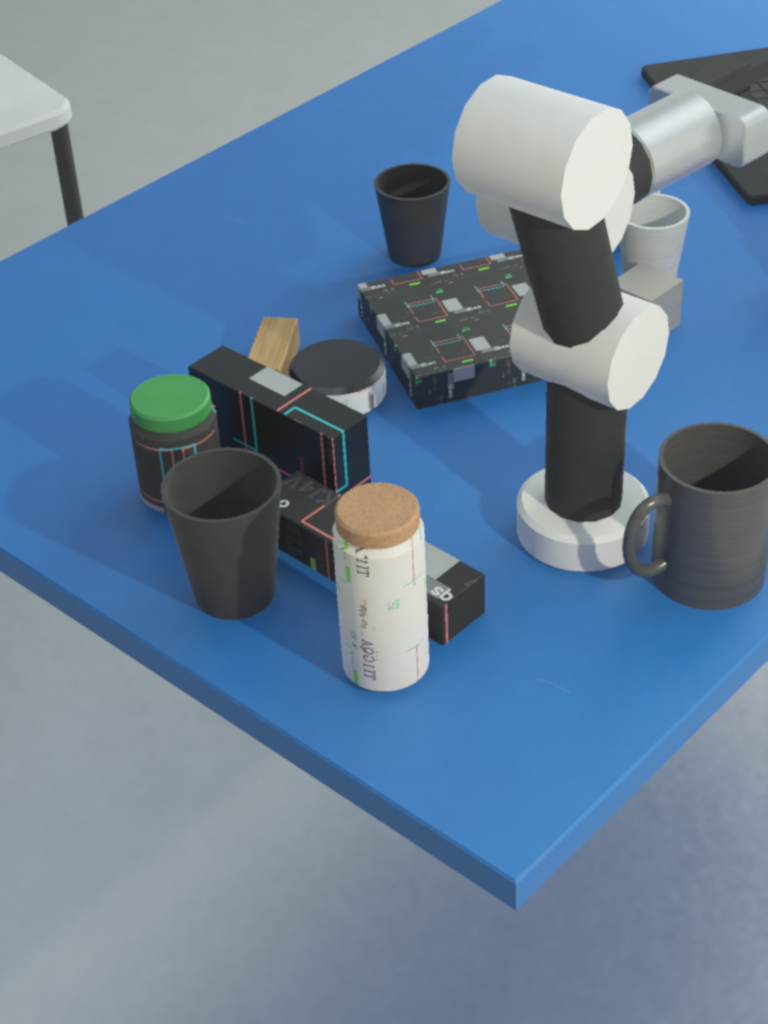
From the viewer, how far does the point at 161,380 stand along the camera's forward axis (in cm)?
141.2

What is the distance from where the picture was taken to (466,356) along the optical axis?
60.40 inches

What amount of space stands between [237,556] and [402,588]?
0.15 metres

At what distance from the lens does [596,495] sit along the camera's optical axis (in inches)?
52.49

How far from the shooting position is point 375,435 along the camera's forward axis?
59.36 inches

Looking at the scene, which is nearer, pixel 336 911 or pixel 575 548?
pixel 575 548

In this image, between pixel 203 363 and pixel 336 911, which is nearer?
pixel 203 363

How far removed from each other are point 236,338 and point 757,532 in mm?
571

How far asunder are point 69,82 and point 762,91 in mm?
2128

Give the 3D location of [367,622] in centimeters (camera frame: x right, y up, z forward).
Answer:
(-1.1, -7.7, 121.7)

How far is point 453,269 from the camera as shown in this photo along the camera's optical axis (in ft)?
5.41

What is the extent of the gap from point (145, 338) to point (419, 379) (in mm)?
289

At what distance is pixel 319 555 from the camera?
4.449 ft

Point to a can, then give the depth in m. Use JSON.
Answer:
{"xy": [342, 372], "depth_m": 1.522}

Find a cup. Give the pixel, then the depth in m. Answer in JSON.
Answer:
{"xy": [413, 212], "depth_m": 1.671}

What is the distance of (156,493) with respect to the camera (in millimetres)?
1418

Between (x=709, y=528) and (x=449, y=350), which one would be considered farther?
(x=449, y=350)

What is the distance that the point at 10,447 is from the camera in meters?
1.52

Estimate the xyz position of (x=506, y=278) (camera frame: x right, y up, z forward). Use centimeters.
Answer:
(11.4, 21.8, 163.2)
